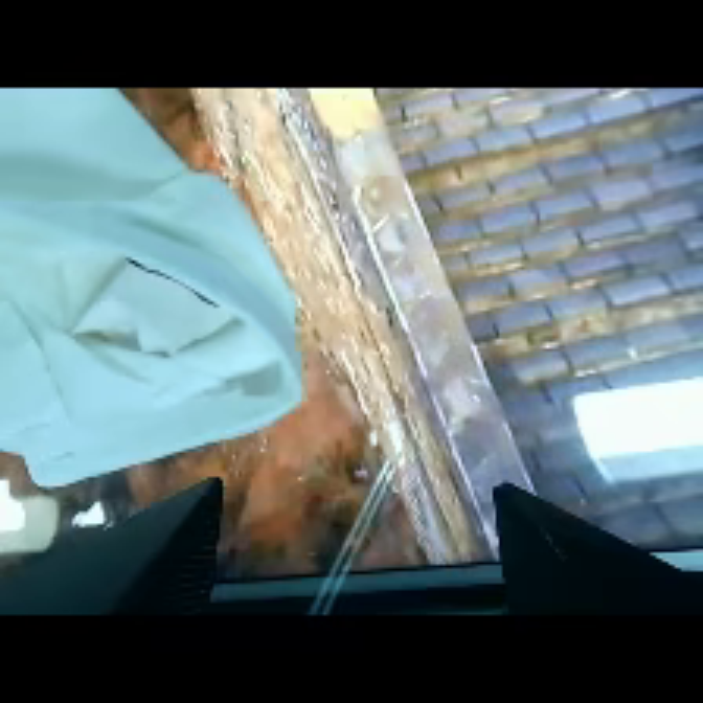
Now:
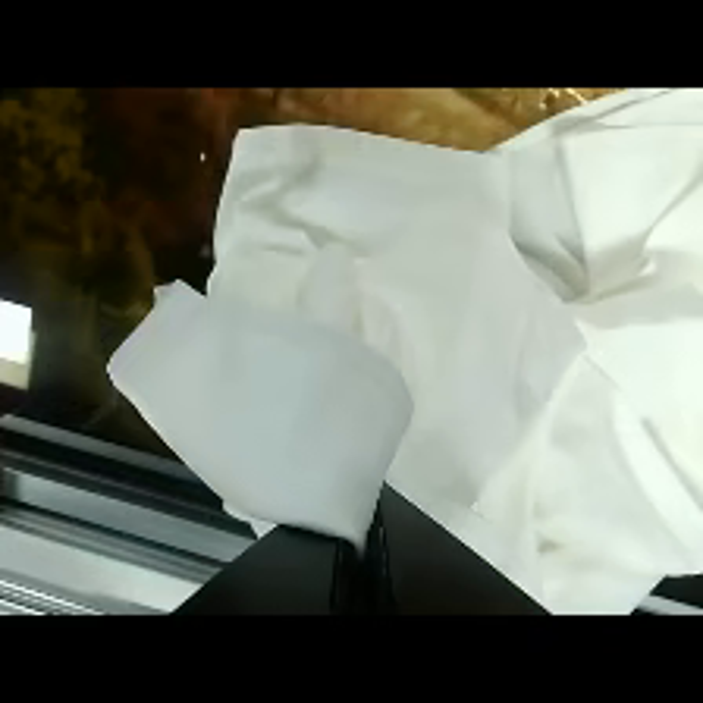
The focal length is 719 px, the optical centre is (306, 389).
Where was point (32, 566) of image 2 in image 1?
out of view
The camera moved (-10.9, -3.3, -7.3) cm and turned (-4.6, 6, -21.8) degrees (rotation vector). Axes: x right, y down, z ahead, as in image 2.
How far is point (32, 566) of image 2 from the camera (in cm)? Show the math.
Match in image 1: out of view, so can't triangulate
Depth ≈ 58.0 cm
